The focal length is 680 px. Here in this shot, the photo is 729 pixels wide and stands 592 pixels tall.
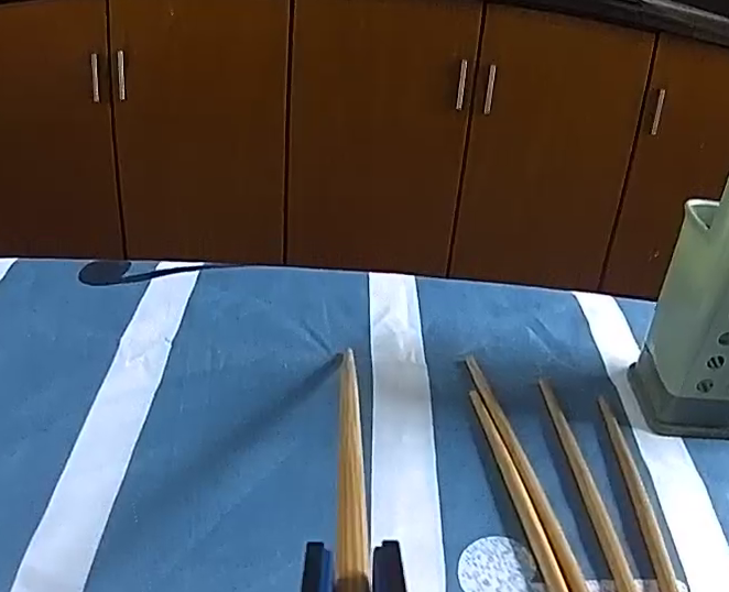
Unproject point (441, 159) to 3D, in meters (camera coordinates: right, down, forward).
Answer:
(0.165, -0.301, 1.450)

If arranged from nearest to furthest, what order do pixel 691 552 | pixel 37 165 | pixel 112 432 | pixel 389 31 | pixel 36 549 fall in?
1. pixel 36 549
2. pixel 691 552
3. pixel 112 432
4. pixel 389 31
5. pixel 37 165

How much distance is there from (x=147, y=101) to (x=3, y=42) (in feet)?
1.209

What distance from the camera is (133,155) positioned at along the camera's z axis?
1.427m

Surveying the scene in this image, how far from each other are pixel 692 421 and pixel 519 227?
4.098 ft

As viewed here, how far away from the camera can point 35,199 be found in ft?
4.828

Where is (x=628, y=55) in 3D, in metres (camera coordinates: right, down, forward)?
(0.557, -0.531, 1.315)

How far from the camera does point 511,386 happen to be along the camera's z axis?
340 millimetres

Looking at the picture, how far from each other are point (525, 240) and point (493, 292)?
1175mm

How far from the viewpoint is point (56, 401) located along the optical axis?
30.1cm

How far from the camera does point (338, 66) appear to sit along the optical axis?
1342 mm

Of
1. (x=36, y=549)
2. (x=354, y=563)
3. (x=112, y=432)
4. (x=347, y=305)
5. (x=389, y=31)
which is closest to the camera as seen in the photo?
(x=354, y=563)

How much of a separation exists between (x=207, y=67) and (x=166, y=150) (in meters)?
0.210

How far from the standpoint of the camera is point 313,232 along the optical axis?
60.66 inches

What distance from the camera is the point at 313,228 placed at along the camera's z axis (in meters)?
1.538

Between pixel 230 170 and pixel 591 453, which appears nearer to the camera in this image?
pixel 591 453

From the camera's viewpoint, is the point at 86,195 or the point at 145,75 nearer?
the point at 145,75

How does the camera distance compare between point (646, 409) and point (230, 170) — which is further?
point (230, 170)

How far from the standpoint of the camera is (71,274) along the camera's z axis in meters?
0.401

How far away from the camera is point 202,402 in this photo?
1.018 feet

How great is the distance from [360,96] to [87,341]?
1.131 metres

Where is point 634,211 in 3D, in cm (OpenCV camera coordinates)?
(63.2, -21.3, 150.2)

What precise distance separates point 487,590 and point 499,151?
1.304 meters
